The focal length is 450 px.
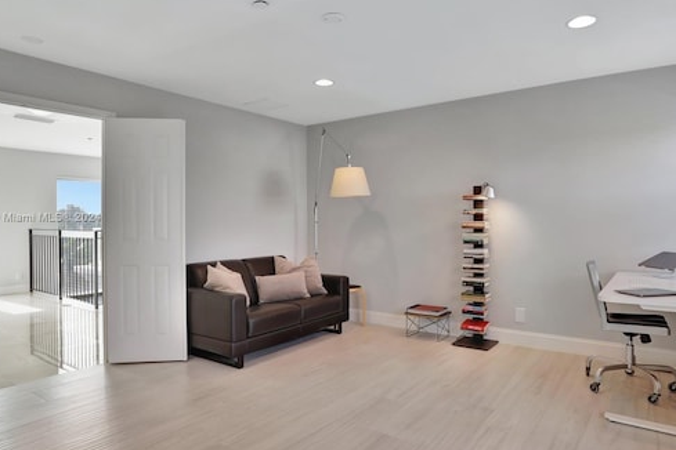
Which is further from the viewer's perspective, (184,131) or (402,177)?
(402,177)

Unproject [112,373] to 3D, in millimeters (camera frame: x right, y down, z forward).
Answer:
(-1868, 1237, 3873)

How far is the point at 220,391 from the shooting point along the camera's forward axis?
3400mm

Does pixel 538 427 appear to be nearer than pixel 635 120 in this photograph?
Yes

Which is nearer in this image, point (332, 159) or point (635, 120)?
point (635, 120)

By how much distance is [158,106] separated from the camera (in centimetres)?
448

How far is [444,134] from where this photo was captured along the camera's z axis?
4901 mm

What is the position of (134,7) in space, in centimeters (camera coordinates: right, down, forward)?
(-122, -132, 276)

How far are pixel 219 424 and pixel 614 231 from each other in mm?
3586

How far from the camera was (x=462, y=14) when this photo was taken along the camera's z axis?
8.97 ft

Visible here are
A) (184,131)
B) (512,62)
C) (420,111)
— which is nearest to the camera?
(512,62)

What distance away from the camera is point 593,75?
388 cm

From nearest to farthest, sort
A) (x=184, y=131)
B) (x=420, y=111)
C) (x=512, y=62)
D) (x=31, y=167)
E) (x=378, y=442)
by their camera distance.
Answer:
(x=378, y=442), (x=512, y=62), (x=184, y=131), (x=420, y=111), (x=31, y=167)

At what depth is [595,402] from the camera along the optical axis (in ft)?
9.89

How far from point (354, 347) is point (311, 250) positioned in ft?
6.17

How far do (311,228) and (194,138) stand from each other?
1.99 metres

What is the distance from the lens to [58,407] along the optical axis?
3.17 m

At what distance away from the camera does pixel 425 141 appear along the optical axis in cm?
505

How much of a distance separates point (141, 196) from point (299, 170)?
229cm

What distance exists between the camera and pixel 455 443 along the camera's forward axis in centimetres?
253

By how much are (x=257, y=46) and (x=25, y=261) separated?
279 inches

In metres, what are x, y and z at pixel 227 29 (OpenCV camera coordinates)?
(-0.74, -1.32, 3.05)

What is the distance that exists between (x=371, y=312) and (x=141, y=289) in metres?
2.62
